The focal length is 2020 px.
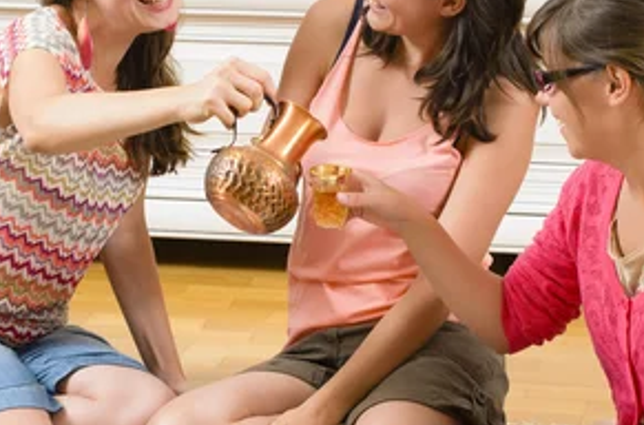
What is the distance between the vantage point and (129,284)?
9.07 ft

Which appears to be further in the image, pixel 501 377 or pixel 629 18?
pixel 501 377

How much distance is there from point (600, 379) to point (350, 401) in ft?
2.21

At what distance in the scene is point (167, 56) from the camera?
2625mm

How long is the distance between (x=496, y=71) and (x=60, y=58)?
1.73 ft

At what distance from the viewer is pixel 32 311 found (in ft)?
8.67

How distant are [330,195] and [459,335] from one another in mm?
410

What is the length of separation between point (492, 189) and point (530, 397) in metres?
0.59

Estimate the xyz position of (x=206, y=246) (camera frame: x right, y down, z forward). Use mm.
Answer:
(-210, 63, 3678)

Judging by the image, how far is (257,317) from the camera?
330cm

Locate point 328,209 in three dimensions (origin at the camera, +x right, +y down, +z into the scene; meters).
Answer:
(0.01, 0.00, 2.24)

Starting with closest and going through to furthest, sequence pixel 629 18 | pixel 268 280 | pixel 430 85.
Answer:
pixel 629 18, pixel 430 85, pixel 268 280

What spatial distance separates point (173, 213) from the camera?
3534mm

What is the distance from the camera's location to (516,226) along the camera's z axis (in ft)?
11.2

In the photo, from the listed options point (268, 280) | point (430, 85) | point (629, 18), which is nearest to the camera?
point (629, 18)

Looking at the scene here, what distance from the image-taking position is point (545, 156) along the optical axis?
3436mm

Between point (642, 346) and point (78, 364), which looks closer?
point (642, 346)

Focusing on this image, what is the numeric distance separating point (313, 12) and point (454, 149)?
0.29 metres

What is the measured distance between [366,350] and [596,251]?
1.16 ft

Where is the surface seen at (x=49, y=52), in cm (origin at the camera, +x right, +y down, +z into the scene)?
(-33, -19, 242)

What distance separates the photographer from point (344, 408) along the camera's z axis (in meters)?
2.46

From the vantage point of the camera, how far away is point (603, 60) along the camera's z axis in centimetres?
209
